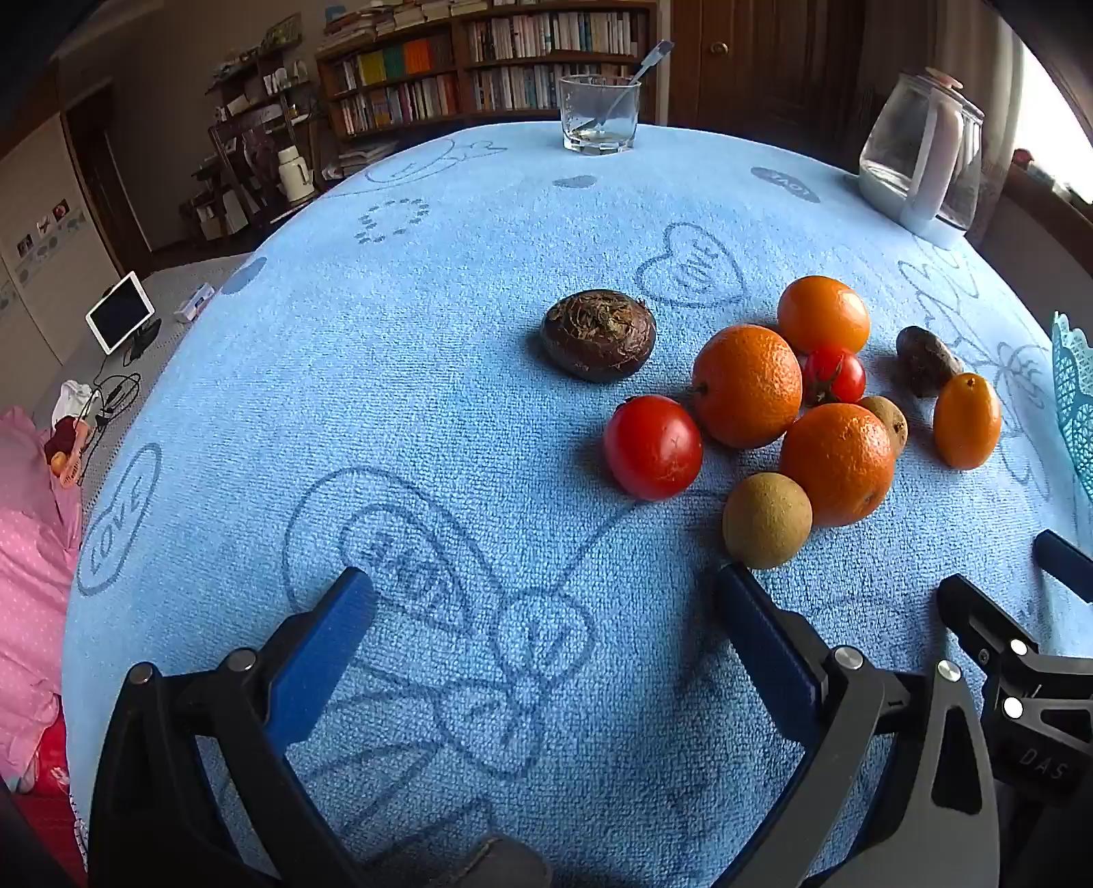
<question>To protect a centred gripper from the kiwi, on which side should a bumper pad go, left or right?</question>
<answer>right</answer>
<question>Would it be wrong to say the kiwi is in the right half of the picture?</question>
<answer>no</answer>
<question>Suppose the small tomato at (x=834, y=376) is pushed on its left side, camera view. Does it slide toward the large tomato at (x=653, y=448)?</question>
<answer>no</answer>
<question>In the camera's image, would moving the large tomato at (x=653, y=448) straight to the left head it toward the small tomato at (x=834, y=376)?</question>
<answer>no</answer>
